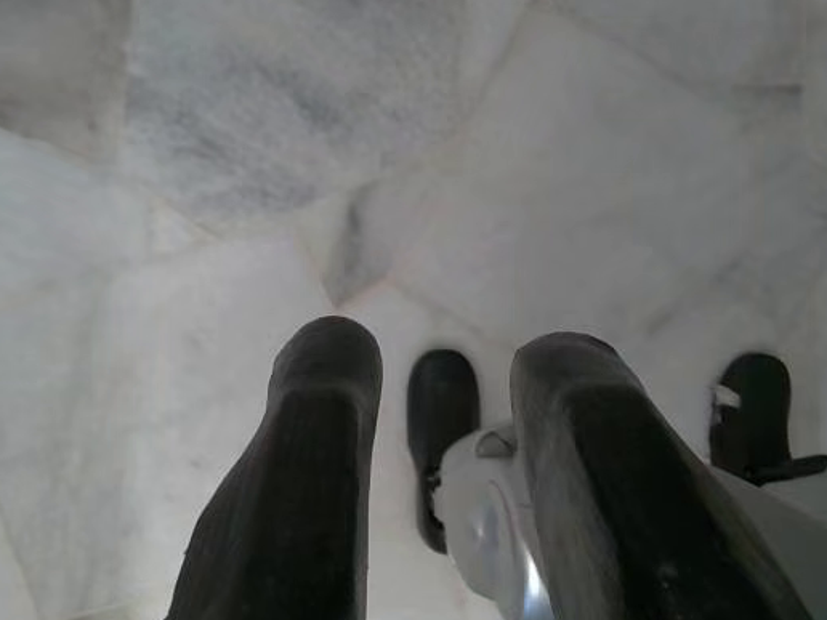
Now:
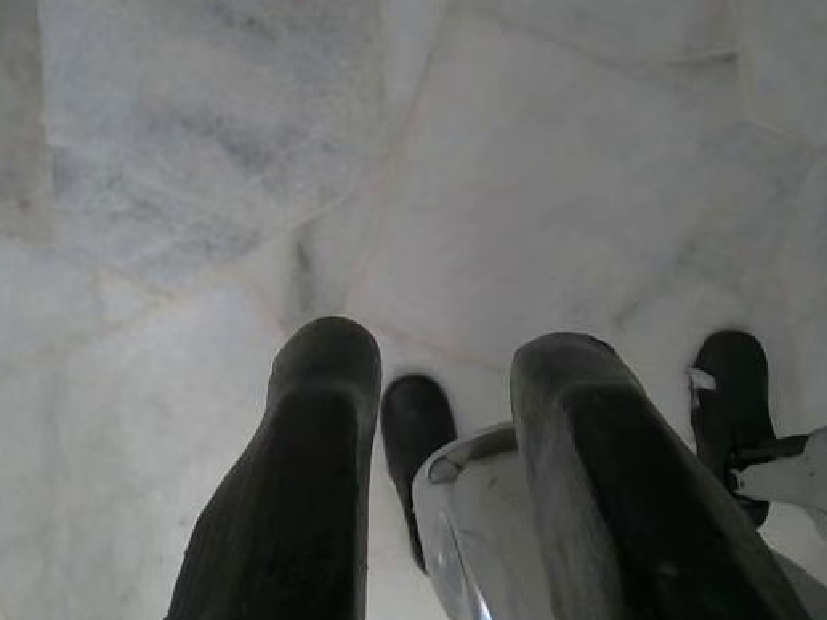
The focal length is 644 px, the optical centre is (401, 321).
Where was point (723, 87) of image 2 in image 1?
[784, 116]
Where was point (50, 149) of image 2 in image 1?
[127, 77]
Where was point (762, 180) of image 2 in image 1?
[809, 211]
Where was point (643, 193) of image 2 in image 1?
[693, 206]
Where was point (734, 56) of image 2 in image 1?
[799, 89]
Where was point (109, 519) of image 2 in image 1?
[124, 448]
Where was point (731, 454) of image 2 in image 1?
[748, 471]
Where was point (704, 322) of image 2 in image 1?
[735, 342]
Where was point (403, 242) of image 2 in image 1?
[454, 219]
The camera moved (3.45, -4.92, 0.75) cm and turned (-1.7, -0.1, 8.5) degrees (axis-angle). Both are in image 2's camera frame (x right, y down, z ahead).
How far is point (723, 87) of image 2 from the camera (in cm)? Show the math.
Same point in image 1: (784, 116)
Lens distortion: small
Without the rotation = (784, 116) rotated by (1.7, 0.1, -8.5) degrees = (753, 39)
Disparity in y = 39 - 87 = -48 px
Pixels from centre = 39 - 321 = -282 px
Depth = (focal length × move down - pixels from centre × move ahead) / disparity = (644 × (-4.92) - (-282) × 0.75) / (-48) = (-3168.48 - (-211.5)) / (-48) = -2956.98 / (-48) = 61.6 cm
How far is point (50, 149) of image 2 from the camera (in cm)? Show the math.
Same point in image 1: (127, 77)
Lens distortion: small
Without the rotation = (127, 77) rotated by (1.7, 0.1, -8.5) degrees = (91, 99)
Disparity in y = 99 - 149 = -50 px
Pixels from centre = 99 - 321 = -222 px
Depth = (focal length × move down - pixels from centre × move ahead) / disparity = (644 × (-4.92) - (-222) × 0.75) / (-50) = (-3168.48 - (-166.5)) / (-50) = -3001.98 / (-50) = 60.0 cm
